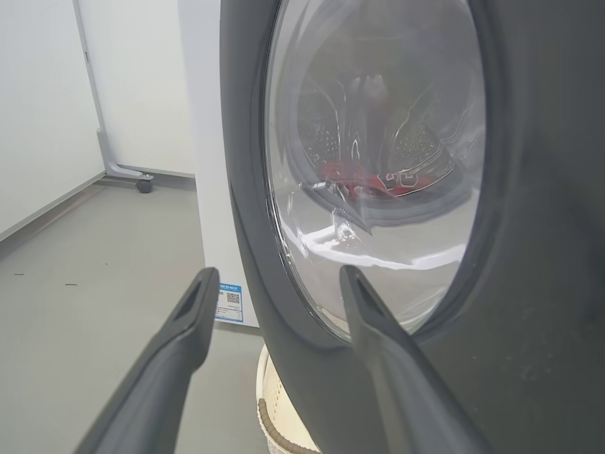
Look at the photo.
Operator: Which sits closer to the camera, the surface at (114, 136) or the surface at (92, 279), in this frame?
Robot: surface at (92, 279)
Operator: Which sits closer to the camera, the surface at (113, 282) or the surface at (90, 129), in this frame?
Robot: surface at (113, 282)
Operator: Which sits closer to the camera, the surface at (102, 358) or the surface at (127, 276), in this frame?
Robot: surface at (102, 358)
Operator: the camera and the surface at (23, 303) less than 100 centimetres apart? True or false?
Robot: True.
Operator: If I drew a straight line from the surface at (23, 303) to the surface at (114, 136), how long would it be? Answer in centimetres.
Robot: 66.2
